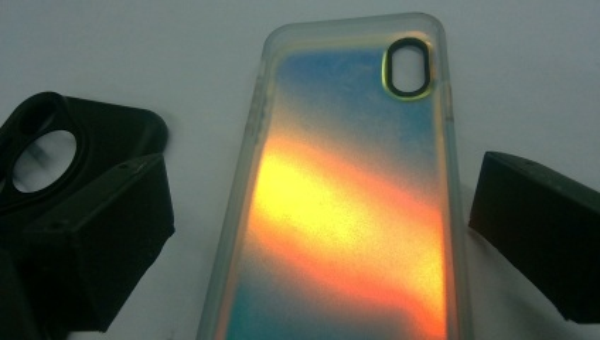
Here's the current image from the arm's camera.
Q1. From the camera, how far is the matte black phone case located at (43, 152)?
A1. 5 in.

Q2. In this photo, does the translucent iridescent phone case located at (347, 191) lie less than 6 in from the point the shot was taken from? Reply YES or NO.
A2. YES.

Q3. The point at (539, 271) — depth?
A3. 3 in.

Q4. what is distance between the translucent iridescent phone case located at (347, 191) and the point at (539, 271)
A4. 2 in.

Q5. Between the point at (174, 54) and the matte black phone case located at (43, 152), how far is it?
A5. 3 in.

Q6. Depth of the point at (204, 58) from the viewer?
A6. 6 in.

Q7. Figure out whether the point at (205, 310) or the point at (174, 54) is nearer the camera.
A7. The point at (205, 310).

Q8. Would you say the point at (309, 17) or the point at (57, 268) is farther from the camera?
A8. The point at (309, 17).

